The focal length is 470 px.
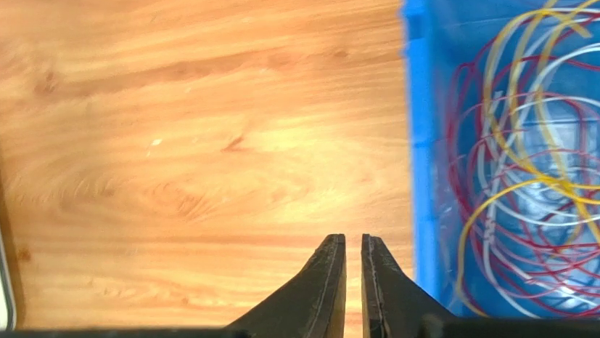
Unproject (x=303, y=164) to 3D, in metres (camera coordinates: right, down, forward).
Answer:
(0.004, -0.003, 0.359)

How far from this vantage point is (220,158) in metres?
0.39

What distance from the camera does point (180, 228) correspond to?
40.9 centimetres

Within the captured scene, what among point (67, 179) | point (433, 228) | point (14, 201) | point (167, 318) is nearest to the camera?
point (433, 228)

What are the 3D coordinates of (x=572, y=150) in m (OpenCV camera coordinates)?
(0.171, -0.012, 0.277)

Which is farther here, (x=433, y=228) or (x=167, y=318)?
(x=167, y=318)

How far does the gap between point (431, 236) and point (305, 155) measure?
161 mm

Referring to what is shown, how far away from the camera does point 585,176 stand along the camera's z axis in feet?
0.90

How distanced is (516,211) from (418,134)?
12.3 cm

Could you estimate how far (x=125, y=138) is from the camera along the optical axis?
42.3cm

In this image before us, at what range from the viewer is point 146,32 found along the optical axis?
0.40m

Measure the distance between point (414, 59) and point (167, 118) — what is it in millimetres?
252

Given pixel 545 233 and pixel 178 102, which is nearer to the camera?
pixel 545 233

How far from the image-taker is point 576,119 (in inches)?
10.82

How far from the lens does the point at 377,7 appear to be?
326 millimetres

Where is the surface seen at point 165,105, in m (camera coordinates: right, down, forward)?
(-0.110, -0.052, 0.404)

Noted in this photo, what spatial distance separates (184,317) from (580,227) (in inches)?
12.75

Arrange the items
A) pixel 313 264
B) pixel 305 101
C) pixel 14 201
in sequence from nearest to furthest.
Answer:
pixel 313 264 < pixel 305 101 < pixel 14 201

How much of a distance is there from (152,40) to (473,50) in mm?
256

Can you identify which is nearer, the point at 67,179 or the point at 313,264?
the point at 313,264

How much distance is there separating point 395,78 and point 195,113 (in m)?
0.17

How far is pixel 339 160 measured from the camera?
1.137 ft

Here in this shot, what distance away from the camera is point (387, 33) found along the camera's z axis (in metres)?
0.33
